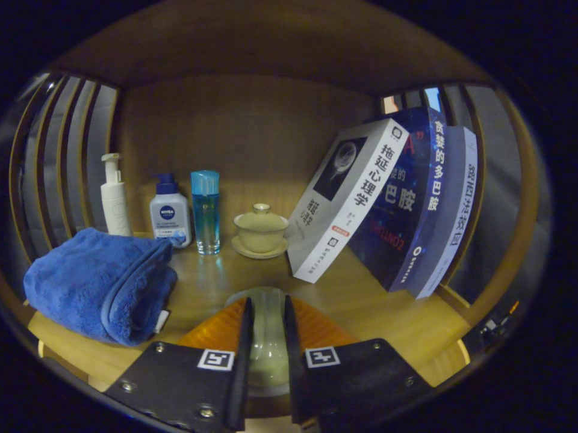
please estimate depth for the point at [164, 160] 29.2 cm.
How much farther off is the lidded tea bowl @ [261, 232] than the wooden countertop @ [216, 282]? 3.7 cm.
What's the z-distance of the blue-capped bottle @ [205, 210] from the camera? 25.9 cm.
